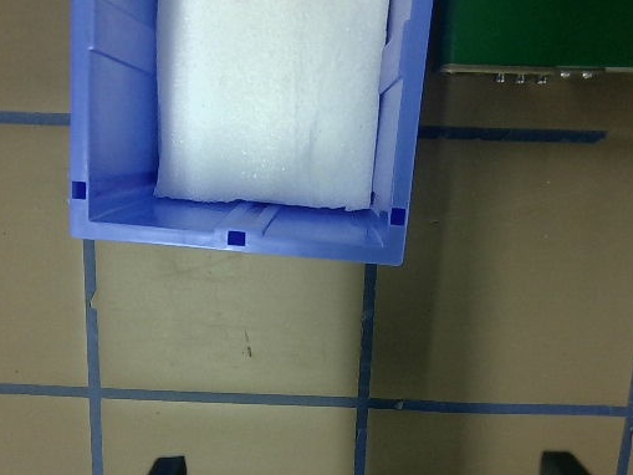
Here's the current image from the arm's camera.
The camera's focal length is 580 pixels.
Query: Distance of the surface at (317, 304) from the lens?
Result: 0.500 meters
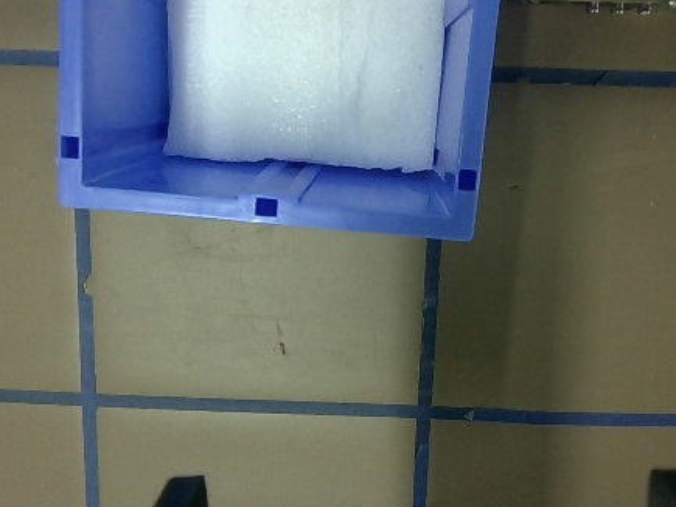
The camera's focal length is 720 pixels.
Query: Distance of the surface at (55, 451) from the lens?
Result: 0.543 meters
